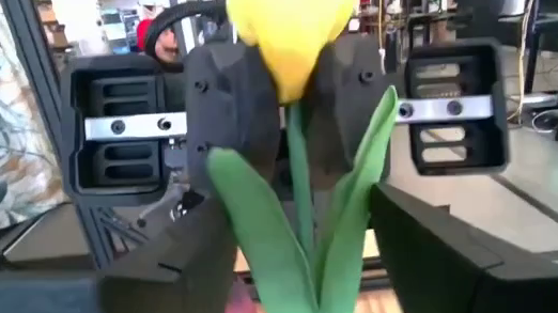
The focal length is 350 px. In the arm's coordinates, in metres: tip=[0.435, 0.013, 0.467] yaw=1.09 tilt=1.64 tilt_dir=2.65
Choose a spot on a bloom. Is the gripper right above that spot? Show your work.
Bloom: pixel (294, 6)
Where the gripper would land: (300, 203)
Offset right in the image ≈ 0.004 m
Offset up in the image ≈ 0.003 m
Image right, in the arm's axes = (cos(yaw), sin(yaw)) = (cos(1.09), sin(1.09)) = (0.462, 0.887)
Image up, in the arm's axes = (-sin(yaw), cos(yaw)) = (-0.887, 0.462)
Move = offset right × image right + offset up × image up = 0.004 × (0.462, 0.887) + 0.003 × (-0.887, 0.462) = (-0.001, 0.005) m
Target = tip + move = (0.435, 0.013) + (-0.001, 0.005) = (0.434, 0.018) m
Length of the move = √((-0.001)² + 0.005²) = 0.005 m
Lined up (within 0.02 m)? 0.005 < 0.02, so yes
